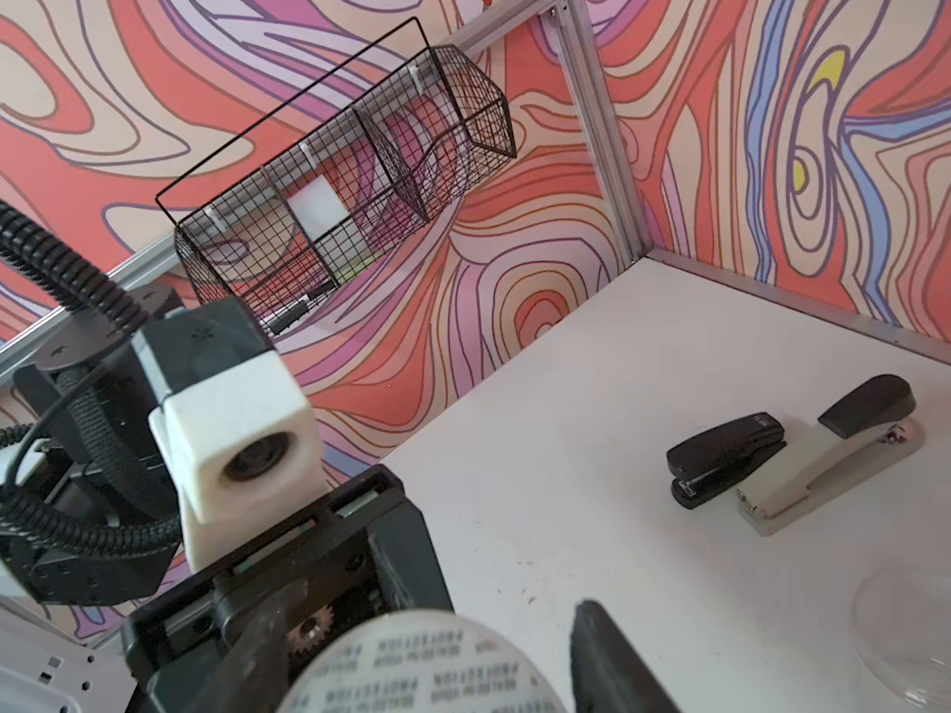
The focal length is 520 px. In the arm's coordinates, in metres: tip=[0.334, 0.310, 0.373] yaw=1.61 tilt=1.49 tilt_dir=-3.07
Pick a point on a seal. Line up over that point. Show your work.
Seal: pixel (412, 710)
Spot straight below the gripper: (439, 633)
Error right in the image ≈ -0.002 m
Error up in the image ≈ -0.015 m
Image right, in the arm's axes = (cos(yaw), sin(yaw)) = (cos(1.61), sin(1.61)) = (-0.039, 0.999)
Image up, in the arm's axes = (-sin(yaw), cos(yaw)) = (-0.999, -0.039)
Move = error right × image right + error up × image up = -0.002 × (-0.039, 0.999) + (-0.015) × (-0.999, -0.039) = (0.015, -0.001) m
Goal = tip + move = (0.334, 0.310) + (0.015, -0.001) = (0.349, 0.309) m
Distance to move = √(0.015² + (-0.001)²) = 0.015 m
Lined up before moving (within 0.02 m)? 0.015 < 0.02, so yes
